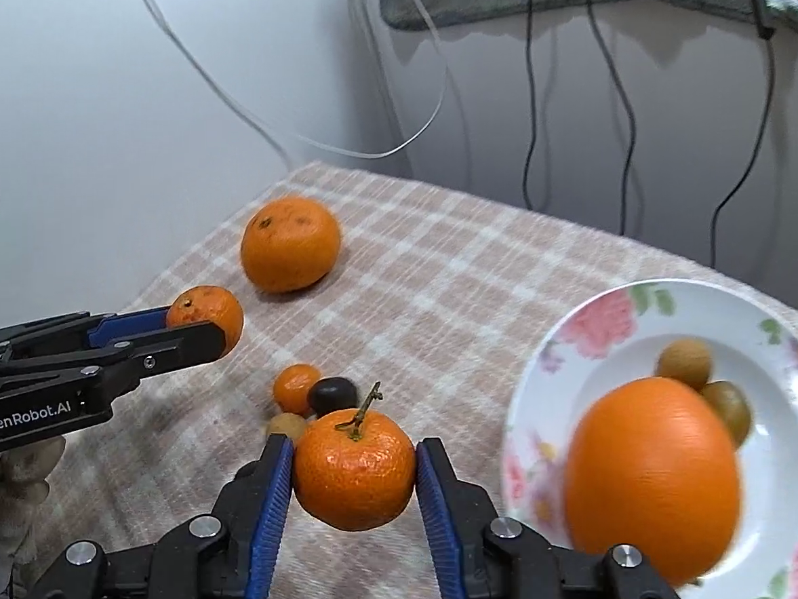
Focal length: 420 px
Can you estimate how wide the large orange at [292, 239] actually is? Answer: 7.1 cm
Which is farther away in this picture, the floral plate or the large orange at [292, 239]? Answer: the large orange
